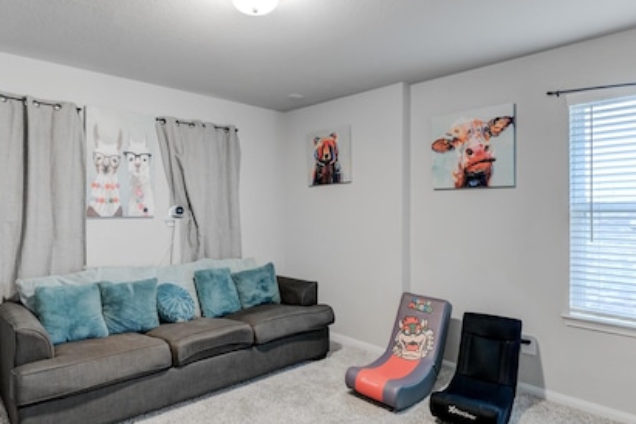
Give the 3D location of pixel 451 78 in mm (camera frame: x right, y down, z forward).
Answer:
(1113, -1157, 4027)

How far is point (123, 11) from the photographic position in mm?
2457

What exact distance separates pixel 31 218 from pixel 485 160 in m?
3.56

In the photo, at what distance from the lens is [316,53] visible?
331 cm

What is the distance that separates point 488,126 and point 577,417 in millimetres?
2142

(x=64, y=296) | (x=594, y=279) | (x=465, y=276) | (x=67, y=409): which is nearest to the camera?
(x=67, y=409)

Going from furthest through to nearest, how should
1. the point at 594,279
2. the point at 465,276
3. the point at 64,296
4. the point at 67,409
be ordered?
the point at 465,276 > the point at 594,279 > the point at 64,296 > the point at 67,409

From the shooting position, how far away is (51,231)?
3.17m

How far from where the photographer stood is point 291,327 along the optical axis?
3677mm

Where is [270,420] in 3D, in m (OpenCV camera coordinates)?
(-0.33, 1.35, 2.86)

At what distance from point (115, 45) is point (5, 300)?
199 cm

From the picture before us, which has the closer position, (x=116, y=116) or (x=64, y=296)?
(x=64, y=296)

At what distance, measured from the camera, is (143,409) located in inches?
107

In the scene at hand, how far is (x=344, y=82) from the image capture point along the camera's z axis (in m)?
4.14

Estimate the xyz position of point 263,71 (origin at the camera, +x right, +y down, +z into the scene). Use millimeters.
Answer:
(-474, -1180, 3704)

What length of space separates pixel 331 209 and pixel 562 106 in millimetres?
2197

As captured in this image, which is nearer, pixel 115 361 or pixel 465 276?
pixel 115 361

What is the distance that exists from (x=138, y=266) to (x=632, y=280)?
140 inches

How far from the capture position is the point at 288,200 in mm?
5226

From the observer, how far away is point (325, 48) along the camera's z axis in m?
3.22

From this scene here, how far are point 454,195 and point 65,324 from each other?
321 centimetres

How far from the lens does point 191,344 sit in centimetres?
296

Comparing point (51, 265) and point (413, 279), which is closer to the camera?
point (51, 265)
